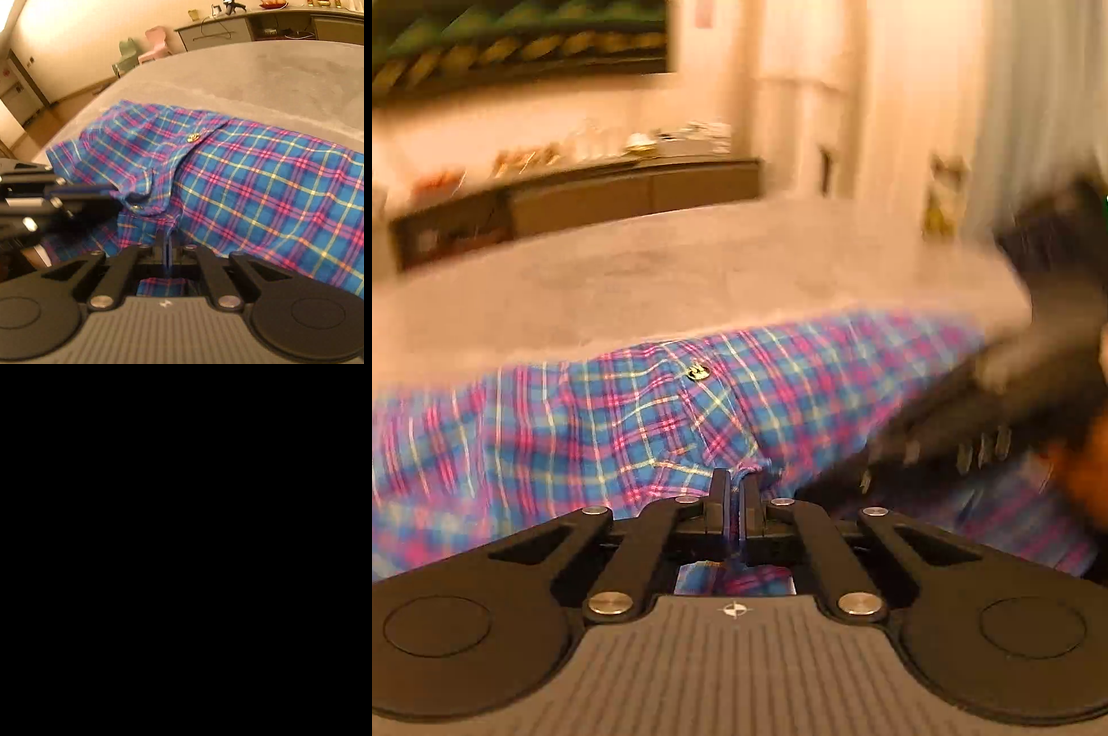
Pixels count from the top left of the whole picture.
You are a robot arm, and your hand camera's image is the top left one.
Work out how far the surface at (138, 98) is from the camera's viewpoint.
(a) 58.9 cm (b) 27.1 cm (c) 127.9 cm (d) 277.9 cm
(a) 58.9 cm
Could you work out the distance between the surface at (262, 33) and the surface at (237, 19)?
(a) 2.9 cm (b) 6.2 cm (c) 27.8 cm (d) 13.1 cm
(c) 27.8 cm
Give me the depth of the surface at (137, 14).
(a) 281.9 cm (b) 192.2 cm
(b) 192.2 cm
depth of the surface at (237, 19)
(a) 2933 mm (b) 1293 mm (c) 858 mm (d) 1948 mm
(b) 1293 mm
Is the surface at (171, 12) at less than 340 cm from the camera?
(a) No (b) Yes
(b) Yes
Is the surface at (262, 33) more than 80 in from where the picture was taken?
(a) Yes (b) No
(b) No
